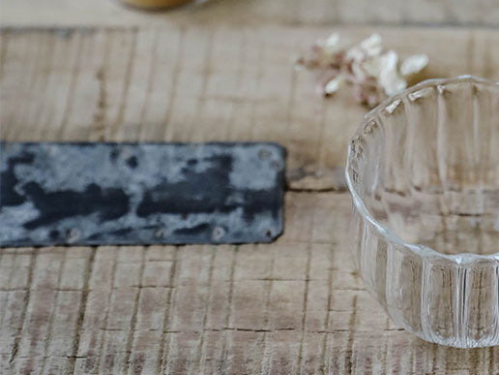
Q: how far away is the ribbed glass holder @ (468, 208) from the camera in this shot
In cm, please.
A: 50.9 cm
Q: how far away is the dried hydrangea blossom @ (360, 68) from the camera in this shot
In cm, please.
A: 51.6 cm
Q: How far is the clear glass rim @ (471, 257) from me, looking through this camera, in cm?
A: 45.0 cm
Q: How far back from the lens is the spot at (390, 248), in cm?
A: 45.6 cm
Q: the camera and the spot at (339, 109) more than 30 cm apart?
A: yes
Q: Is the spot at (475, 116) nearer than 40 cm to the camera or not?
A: no
